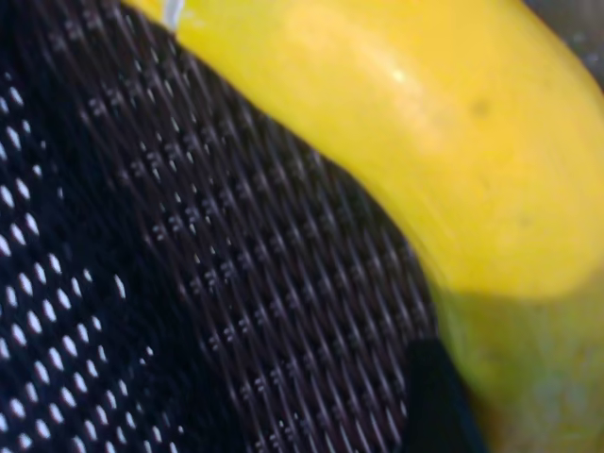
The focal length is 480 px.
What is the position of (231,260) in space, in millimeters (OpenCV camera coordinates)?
(-33, 20, 219)

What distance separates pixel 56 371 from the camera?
21.8cm

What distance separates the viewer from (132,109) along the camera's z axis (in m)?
0.202

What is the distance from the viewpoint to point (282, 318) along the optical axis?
0.227 meters

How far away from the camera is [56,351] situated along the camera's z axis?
216 millimetres

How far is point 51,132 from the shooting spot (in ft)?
0.656

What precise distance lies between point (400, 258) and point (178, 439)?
13.5cm

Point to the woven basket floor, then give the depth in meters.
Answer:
(235, 284), 0.222 meters

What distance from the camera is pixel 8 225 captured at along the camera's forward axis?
20.4cm

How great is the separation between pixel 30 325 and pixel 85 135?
3.41 inches

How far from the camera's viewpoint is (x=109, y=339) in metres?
0.219

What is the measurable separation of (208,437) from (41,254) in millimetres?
114

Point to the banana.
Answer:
[426, 124]

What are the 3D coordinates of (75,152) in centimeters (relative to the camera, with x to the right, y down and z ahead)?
(-9.5, -2.6, 20.3)

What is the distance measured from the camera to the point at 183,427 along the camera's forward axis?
0.230m

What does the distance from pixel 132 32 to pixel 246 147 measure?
64 mm
